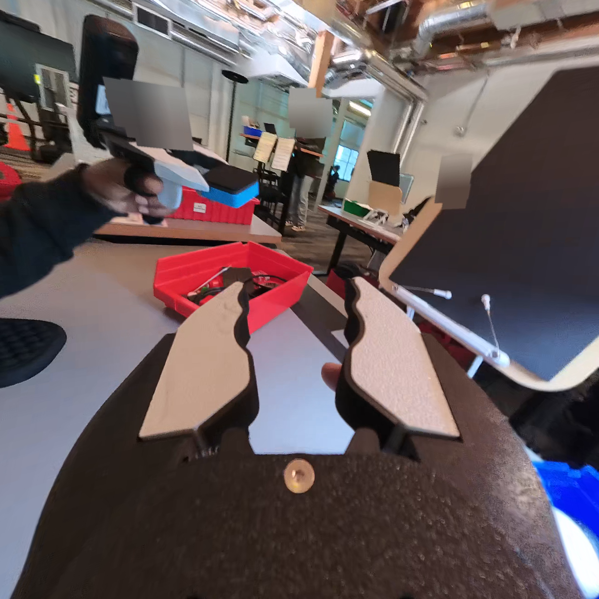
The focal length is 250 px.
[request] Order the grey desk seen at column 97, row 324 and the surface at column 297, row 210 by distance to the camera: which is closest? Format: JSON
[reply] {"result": "grey desk seen at column 97, row 324"}
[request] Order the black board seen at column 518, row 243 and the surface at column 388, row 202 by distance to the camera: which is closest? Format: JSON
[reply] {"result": "black board seen at column 518, row 243"}
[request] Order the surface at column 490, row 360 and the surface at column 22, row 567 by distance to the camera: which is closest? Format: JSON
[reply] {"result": "surface at column 22, row 567"}
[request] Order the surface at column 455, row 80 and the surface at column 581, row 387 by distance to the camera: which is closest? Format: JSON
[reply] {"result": "surface at column 581, row 387"}
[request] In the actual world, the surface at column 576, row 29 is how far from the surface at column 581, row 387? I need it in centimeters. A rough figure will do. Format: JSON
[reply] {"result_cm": 411}
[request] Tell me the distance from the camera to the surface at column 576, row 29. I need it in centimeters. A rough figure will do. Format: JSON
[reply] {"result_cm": 294}
